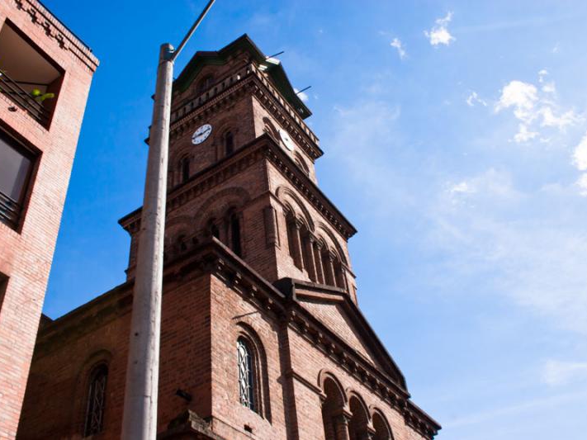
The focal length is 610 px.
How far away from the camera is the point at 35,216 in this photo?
10.6 m

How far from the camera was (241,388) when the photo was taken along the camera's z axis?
13801 mm

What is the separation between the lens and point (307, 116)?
120ft

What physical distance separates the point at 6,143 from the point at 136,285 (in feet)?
21.4

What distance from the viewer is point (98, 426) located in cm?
1397

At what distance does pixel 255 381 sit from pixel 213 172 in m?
13.1

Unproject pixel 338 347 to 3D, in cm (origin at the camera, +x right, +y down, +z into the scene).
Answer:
(132, 371, 1773)

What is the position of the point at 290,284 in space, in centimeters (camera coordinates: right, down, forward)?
(-9, 182, 1713)

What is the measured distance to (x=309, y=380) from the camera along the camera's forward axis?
1581 cm

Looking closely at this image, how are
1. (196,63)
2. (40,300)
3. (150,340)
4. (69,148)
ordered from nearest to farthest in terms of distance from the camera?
(150,340) < (40,300) < (69,148) < (196,63)

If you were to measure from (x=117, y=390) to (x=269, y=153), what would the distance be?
516 inches

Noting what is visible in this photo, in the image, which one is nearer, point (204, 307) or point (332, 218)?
point (204, 307)

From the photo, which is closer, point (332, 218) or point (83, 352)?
point (83, 352)

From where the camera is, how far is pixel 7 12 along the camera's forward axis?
1239cm

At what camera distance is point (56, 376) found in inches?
618

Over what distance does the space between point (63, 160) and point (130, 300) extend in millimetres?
4789

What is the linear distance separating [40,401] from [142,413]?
39.1 feet

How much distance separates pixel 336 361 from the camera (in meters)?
17.7

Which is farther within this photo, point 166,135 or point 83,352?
point 83,352

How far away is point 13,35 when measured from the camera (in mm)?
12512

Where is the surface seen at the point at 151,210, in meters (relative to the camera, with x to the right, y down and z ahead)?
(-1.51, -0.10, 6.43)

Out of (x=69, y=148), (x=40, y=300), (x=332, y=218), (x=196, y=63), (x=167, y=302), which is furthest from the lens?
(x=196, y=63)

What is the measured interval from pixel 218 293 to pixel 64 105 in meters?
5.41
